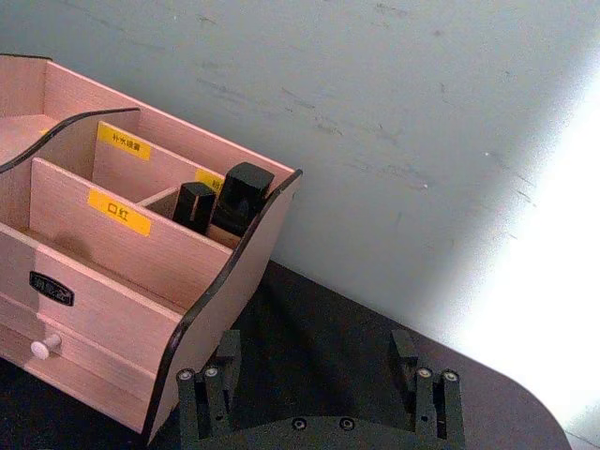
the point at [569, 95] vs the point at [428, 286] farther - the point at [428, 286]
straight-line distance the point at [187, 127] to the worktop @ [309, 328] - 22.2 centimeters
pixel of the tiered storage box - [113, 244]
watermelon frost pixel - no watermelon frost visible
